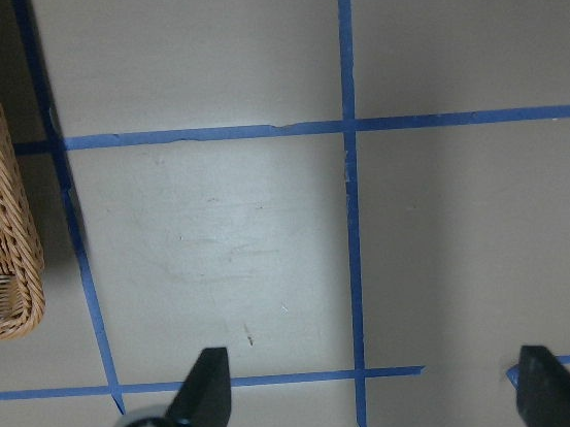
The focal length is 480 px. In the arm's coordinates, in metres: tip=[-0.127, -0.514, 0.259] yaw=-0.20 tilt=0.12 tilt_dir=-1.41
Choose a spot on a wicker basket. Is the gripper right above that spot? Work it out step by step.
Wicker basket: pixel (22, 252)
Where the gripper would land: (344, 188)
Offset right in the image: about -0.235 m
Offset up in the image: about -0.025 m
Image right, in the arm's axes = (cos(yaw), sin(yaw)) = (cos(-0.20), sin(-0.20)) = (0.980, -0.199)
Image up, in the arm's axes = (-sin(yaw), cos(yaw)) = (0.199, 0.980)
Move = offset right * image right + offset up * image up = -0.235 * (0.980, -0.199) + (-0.025) * (0.199, 0.980) = (-0.235, 0.022) m
New position = tip + move = (-0.127, -0.514) + (-0.235, 0.022) = (-0.362, -0.492) m
Distance to move = sqrt((-0.235)^2 + 0.022^2) = 0.236 m
Lined up (within 0.02 m)? 0.236 >= 0.02, so no
